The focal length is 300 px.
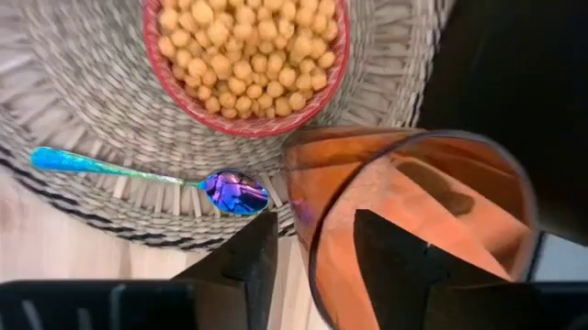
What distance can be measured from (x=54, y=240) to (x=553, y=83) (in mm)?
359

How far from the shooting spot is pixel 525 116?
0.178 metres

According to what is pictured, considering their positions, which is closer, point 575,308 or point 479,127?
point 575,308

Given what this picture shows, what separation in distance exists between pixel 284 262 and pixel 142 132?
16.6cm

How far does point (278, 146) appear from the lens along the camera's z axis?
25.2cm

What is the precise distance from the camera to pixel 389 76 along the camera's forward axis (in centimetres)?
26.0

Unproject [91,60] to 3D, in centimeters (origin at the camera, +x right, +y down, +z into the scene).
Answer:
(-14.4, -7.7, 21.1)

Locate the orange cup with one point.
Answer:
[414, 220]

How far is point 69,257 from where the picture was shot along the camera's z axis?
0.781 feet

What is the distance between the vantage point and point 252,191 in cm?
24.0

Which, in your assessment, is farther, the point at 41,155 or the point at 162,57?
the point at 41,155

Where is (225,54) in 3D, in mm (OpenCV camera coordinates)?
(-40, -68, 180)

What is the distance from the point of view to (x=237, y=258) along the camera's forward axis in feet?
0.223

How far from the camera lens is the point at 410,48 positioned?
0.259 m

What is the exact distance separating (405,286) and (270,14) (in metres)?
0.167

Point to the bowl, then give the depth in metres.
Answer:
(244,60), 0.186 metres

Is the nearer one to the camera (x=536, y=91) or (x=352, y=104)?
(x=536, y=91)

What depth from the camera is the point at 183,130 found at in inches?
9.18

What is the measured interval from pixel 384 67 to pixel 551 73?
11.7 centimetres
